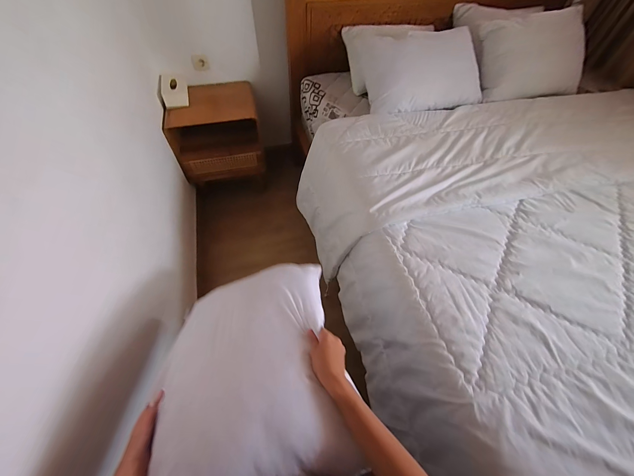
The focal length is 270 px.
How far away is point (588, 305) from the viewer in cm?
81.2

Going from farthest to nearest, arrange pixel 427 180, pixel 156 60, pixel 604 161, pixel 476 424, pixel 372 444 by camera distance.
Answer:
pixel 156 60 > pixel 604 161 > pixel 427 180 > pixel 476 424 > pixel 372 444

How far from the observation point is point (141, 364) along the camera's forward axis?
84.3cm

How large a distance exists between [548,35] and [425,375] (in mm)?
1849

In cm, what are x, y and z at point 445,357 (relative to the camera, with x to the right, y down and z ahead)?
(34.6, 32.2, 71.9)

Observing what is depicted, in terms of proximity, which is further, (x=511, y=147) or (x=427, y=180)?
(x=511, y=147)

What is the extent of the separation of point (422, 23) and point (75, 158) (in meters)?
1.91

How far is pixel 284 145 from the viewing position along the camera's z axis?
7.042 feet

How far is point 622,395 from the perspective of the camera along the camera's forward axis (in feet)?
2.19

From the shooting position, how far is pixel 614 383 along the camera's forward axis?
0.68m

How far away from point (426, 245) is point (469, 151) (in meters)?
0.59

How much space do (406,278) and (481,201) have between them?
45.0 cm

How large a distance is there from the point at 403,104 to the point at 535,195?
2.375ft

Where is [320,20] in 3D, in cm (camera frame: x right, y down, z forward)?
(2.0, -116.1, 142.4)

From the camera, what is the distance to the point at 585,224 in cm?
98.4

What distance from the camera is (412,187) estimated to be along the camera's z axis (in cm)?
102.2

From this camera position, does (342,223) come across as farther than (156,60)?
No

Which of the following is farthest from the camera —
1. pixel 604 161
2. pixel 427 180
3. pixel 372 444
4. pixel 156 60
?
pixel 156 60

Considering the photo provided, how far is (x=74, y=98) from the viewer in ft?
2.55

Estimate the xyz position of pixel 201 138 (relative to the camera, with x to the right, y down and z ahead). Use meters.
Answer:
(-0.744, -0.639, 1.711)

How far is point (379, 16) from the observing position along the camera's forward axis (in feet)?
4.93

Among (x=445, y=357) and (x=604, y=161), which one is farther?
(x=604, y=161)

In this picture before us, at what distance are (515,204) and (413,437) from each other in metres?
0.92
